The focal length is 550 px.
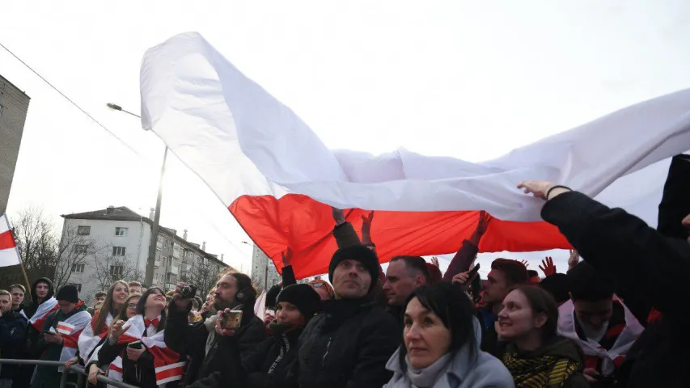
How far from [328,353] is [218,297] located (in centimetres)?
189

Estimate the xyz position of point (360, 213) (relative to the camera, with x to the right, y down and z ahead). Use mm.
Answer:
(136, 176, 4891)

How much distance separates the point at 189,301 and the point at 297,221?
128cm

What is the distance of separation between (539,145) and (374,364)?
59.8 inches

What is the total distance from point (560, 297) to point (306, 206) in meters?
2.12

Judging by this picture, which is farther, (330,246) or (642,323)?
(330,246)

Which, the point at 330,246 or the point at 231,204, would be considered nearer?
the point at 231,204

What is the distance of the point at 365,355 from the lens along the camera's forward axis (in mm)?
3025

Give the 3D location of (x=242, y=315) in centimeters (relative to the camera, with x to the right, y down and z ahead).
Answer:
(-83, 98, 445)

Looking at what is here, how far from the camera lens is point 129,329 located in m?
5.66

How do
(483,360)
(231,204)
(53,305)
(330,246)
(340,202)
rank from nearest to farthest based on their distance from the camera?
(483,360)
(340,202)
(231,204)
(330,246)
(53,305)

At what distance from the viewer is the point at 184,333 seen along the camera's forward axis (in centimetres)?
493

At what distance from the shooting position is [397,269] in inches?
144

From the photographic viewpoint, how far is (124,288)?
694 centimetres

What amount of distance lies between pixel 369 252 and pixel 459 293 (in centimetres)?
100

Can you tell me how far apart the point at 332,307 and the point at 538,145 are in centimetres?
153

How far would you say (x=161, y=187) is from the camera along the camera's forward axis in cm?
1784

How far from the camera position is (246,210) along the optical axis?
4434 millimetres

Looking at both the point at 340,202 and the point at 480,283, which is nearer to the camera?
the point at 340,202

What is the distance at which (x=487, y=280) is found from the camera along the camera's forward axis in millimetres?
3900

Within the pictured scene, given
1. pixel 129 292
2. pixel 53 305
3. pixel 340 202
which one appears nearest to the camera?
pixel 340 202

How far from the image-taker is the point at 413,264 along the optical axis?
3.70 meters

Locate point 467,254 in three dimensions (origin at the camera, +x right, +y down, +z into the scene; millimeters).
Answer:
(967, 474, 4336)
